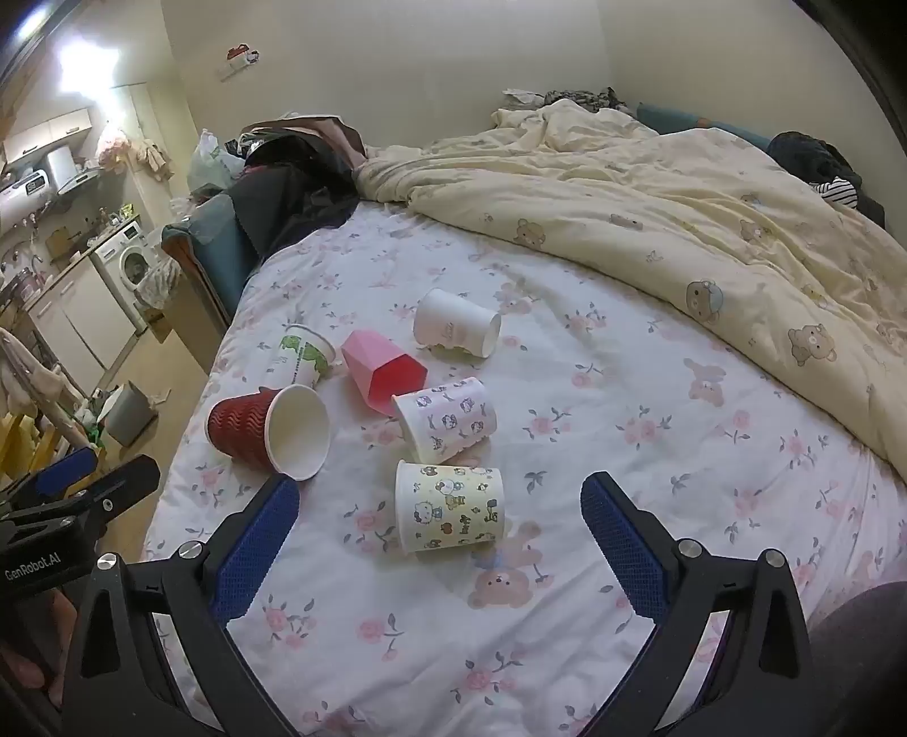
Query: After a quarter turn clockwise of the image, which of the cream cartoon-print cup seen at [450, 505] or the green-printed white cup seen at [303, 355] lies closer to the left edge?
Result: the cream cartoon-print cup
Query: Which half of the frame is the better place to drop a tool that must not touch the green-printed white cup seen at [303, 355], right or left?
Result: right
Query: If a flash went off at the camera, which object would its light reach last, the plain white cup seen at [456, 323] or the cream cartoon-print cup seen at [450, 505]?
Result: the plain white cup
Query: Which half of a non-mirrored copy of this photo contains the green-printed white cup seen at [303, 355], left or right?
Result: left
Query: If a gradient fades the image to black at its bottom edge, which of the plain white cup seen at [456, 323] or the red ribbed paper cup seen at [266, 434] would be dimmed more?
Result: the red ribbed paper cup
Query: If the camera image were flipped horizontally, on which side of the red ribbed paper cup seen at [266, 434] would the plain white cup seen at [456, 323] appear, left or right?
Result: left
